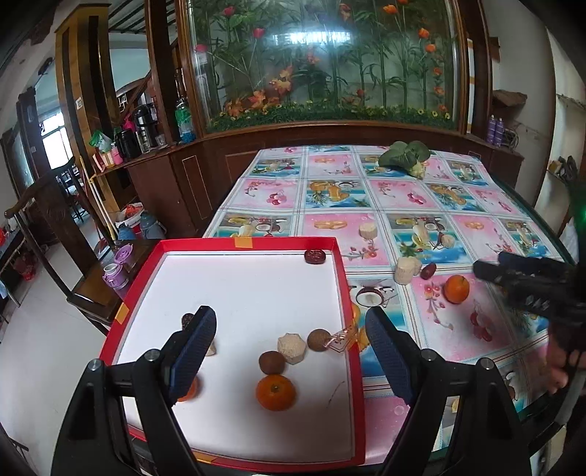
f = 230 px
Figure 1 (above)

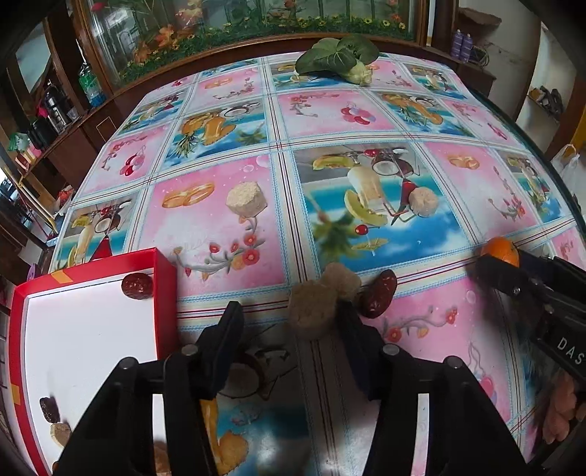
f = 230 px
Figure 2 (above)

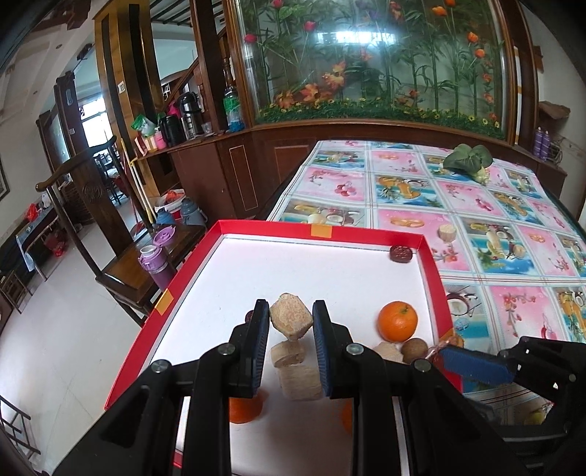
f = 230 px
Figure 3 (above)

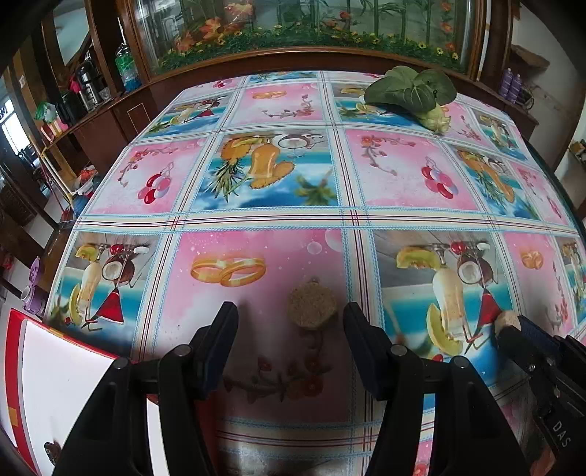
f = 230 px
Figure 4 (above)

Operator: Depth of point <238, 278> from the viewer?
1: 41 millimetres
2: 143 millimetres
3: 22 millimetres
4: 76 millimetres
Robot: 2
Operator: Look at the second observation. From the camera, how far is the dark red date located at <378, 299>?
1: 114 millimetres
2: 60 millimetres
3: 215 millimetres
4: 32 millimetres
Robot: 1
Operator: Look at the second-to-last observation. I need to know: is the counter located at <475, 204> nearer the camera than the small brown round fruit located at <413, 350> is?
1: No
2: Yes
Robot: 1
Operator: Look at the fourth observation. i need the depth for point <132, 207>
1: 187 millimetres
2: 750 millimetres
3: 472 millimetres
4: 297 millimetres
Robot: 1
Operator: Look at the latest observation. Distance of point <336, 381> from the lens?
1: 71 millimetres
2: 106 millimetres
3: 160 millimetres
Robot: 2
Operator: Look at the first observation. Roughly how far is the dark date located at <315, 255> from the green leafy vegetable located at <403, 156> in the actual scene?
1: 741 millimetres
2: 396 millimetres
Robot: 2
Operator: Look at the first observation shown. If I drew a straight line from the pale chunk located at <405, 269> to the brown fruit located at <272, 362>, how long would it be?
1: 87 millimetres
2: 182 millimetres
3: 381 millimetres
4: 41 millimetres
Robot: 2
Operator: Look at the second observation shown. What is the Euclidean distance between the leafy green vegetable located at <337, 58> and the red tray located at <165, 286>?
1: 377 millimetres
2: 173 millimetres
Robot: 1
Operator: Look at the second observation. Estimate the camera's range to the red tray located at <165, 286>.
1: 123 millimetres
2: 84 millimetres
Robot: 1
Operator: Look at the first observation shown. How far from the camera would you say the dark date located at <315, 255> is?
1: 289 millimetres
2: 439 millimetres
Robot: 1
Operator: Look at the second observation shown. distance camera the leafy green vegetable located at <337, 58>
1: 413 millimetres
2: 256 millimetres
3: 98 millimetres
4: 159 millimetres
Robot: 2
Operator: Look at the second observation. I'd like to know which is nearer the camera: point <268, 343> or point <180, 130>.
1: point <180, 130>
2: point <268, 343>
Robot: 2
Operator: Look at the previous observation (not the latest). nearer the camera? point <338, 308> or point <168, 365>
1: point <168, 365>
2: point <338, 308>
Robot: 1
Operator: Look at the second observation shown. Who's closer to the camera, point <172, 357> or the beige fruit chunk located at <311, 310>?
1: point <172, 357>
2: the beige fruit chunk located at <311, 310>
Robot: 1
